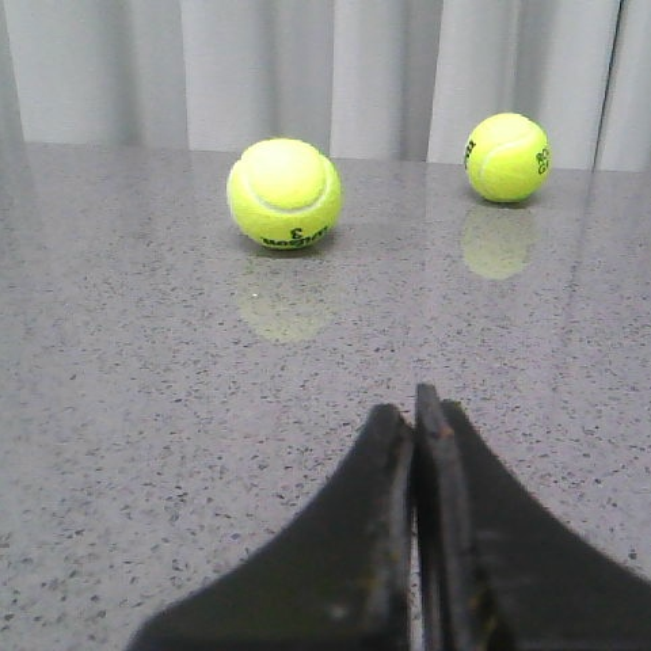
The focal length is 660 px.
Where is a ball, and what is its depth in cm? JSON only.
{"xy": [282, 183], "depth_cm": 37.5}
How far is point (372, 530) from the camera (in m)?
0.08
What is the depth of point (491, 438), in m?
0.25
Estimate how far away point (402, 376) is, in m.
0.29
